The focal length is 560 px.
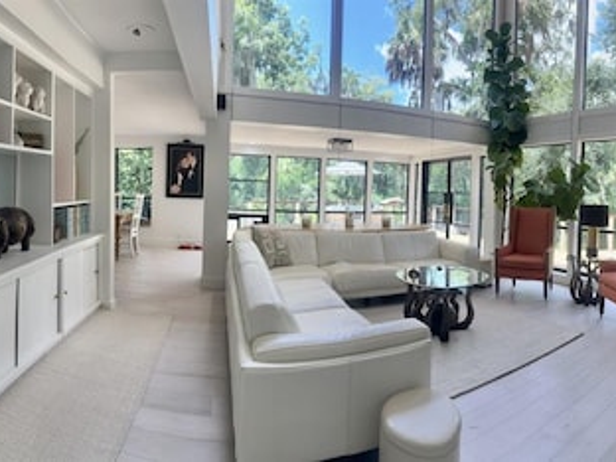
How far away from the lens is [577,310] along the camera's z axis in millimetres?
5363

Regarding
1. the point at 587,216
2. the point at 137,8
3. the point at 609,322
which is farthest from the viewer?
the point at 587,216

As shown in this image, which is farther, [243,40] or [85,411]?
[243,40]

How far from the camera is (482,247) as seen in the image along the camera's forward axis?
8.38m

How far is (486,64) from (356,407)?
671cm

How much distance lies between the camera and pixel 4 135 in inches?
149

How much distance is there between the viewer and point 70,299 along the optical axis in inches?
179

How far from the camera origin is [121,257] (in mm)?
9144

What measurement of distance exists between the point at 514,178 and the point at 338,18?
317 cm

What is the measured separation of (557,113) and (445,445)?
622 cm

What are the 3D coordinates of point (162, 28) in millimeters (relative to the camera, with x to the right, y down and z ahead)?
(-1067, -1530, 4430)

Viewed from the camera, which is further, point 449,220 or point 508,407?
point 449,220

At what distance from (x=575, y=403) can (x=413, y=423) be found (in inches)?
59.5

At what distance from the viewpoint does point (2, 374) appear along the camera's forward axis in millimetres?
3320

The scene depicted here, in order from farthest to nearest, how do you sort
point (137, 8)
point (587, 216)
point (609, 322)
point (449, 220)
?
point (449, 220)
point (587, 216)
point (609, 322)
point (137, 8)

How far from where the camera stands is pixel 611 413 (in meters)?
2.89

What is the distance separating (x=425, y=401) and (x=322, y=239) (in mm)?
3918

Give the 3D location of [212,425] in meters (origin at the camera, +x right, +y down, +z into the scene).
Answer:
(-0.47, 0.98, 2.93)

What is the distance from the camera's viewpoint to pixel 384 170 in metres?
10.2

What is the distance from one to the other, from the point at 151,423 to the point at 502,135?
606cm

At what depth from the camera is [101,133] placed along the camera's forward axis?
5363 mm

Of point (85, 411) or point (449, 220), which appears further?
point (449, 220)

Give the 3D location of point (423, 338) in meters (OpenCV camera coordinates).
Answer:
(0.51, 0.47, 2.41)
